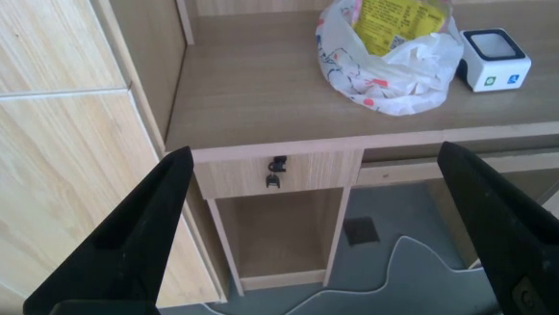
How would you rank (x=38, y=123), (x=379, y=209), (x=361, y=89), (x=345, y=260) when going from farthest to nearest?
(x=379, y=209)
(x=345, y=260)
(x=361, y=89)
(x=38, y=123)

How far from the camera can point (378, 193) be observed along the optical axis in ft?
4.140

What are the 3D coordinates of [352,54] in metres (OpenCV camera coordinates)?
(0.116, -0.162, 0.507)

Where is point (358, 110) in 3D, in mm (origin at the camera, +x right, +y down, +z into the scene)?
(134, -78, 539)

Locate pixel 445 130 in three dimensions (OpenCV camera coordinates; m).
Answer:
(0.270, -0.043, 0.509)

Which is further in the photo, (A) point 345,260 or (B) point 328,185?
(A) point 345,260

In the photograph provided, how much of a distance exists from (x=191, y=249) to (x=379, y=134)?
18.09 inches

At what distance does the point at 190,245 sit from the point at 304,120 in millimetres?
369

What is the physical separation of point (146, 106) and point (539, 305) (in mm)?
453

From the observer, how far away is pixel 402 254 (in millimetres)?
1090

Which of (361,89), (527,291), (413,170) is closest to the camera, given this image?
(527,291)

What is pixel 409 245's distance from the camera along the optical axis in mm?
1114

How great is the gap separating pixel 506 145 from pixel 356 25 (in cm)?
38.1

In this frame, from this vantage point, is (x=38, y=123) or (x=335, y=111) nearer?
(x=38, y=123)

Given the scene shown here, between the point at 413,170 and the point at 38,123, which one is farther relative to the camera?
the point at 413,170

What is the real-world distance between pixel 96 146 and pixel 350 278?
2.865 feet

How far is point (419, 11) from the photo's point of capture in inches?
18.55

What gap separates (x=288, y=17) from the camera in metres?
0.762

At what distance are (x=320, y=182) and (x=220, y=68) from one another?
293 mm

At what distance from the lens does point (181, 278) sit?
0.774 meters

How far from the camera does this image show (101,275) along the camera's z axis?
0.073m

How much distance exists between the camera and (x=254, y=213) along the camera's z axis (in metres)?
1.047

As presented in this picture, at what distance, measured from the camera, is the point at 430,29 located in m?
0.475
